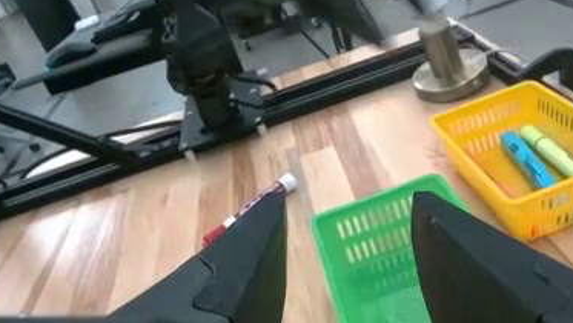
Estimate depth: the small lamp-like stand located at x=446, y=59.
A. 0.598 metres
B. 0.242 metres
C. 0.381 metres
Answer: A. 0.598 metres
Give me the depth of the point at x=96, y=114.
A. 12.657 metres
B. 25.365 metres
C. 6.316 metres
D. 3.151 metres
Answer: D. 3.151 metres
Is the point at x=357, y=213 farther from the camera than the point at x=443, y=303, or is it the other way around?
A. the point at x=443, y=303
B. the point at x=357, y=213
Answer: B. the point at x=357, y=213
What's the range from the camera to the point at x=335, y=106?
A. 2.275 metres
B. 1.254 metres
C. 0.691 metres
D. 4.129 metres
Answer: C. 0.691 metres
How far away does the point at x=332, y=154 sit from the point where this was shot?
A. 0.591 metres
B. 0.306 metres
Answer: A. 0.591 metres
